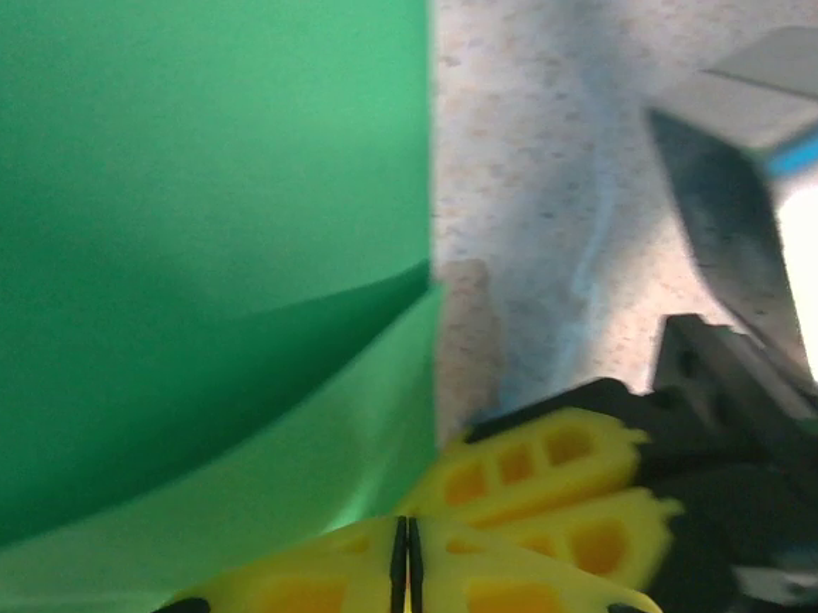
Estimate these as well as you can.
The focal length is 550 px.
Query: Quick one: is the green sheet located at [191, 296] leftward of the tool tip? Answer yes or no.
Result: yes
Query: Looking at this wrist-camera photo, should the end effector go up or down to be pointed right at the green sheet located at [191, 296]? Use a full sentence.
Result: To line up on the green sheet located at [191, 296], the camera view shows the gripper should go up.
